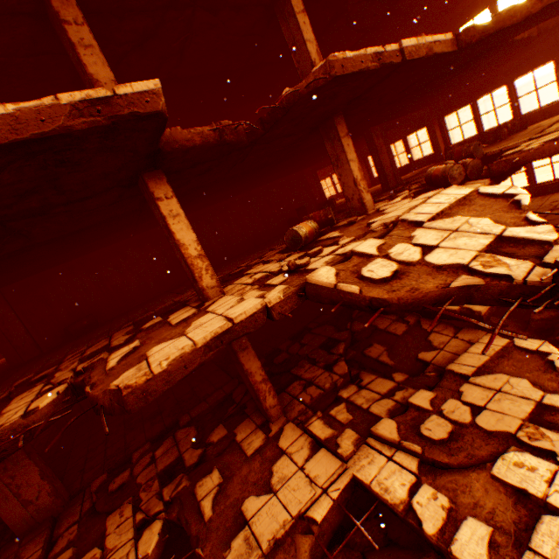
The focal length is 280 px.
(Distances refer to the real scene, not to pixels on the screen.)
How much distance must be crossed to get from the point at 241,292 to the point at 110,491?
5.74 m

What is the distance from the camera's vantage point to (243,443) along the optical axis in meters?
6.04

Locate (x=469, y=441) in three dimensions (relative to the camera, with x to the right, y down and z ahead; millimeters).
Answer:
(2881, 2453, 4240)

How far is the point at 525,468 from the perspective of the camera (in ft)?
11.6

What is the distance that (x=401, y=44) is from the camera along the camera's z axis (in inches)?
216

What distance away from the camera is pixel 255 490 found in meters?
4.92

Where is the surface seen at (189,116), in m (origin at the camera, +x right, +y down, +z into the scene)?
(-3.40, -6.16, 10.60)

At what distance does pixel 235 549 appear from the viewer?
4.07 m

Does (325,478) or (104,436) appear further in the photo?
(104,436)

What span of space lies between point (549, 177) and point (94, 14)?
5854 centimetres

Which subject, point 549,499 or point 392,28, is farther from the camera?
point 392,28

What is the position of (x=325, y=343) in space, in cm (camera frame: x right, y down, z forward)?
(144, 198, 867)

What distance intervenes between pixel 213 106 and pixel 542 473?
12.9 m

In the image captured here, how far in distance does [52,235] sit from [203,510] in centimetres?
648

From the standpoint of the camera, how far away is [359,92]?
6.23m

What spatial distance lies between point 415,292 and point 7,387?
9.08 metres

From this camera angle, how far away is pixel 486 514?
3.34 m

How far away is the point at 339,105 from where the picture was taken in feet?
22.0

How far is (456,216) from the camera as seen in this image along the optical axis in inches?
191

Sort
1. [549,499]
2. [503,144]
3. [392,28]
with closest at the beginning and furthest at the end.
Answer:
1. [549,499]
2. [503,144]
3. [392,28]

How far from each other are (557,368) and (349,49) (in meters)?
12.5

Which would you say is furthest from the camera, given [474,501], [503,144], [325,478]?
[503,144]

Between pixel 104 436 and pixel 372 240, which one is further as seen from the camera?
pixel 104 436
